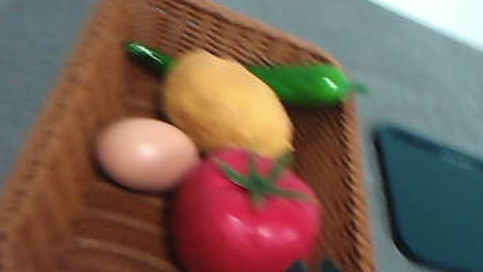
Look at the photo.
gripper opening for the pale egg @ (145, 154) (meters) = 0.059
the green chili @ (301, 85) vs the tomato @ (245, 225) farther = green chili
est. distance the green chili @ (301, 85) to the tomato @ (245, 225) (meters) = 0.168
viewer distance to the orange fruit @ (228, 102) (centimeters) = 39.0
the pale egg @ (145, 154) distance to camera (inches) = 13.9
